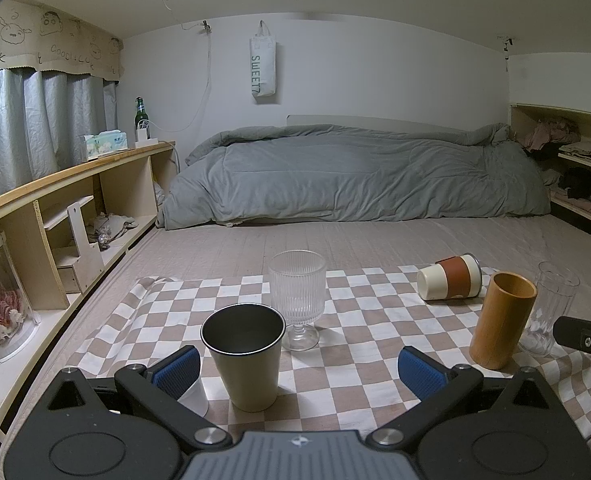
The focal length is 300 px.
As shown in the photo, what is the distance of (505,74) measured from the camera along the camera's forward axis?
4.377ft

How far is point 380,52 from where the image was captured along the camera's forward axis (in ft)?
4.229

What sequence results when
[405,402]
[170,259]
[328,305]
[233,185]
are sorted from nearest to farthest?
1. [405,402]
2. [328,305]
3. [170,259]
4. [233,185]

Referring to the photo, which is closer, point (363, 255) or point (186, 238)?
point (363, 255)

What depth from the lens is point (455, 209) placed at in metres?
1.167

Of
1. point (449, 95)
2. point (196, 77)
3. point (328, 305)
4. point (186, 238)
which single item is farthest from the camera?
point (449, 95)

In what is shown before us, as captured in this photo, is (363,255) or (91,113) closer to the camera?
(363,255)

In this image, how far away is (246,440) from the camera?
0.178ft

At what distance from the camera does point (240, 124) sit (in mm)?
1376

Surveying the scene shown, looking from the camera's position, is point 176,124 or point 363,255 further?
point 176,124

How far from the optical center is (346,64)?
1.307 metres

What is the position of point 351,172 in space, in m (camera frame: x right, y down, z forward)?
(0.218, -0.268, 1.165)

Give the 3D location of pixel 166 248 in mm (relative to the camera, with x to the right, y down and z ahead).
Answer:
(-403, 19, 890)

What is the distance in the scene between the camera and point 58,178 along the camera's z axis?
0.501 metres

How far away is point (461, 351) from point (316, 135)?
1.163 metres

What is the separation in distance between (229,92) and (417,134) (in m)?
0.946

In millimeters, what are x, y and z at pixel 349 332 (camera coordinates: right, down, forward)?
(79, 134, 420)

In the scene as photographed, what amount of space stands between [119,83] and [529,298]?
175.1cm

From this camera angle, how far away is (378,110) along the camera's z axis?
1.408 metres

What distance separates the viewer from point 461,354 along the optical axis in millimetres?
356

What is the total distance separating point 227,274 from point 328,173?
60.6 cm

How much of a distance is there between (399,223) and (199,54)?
121.0 centimetres

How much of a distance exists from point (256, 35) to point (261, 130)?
0.507 metres
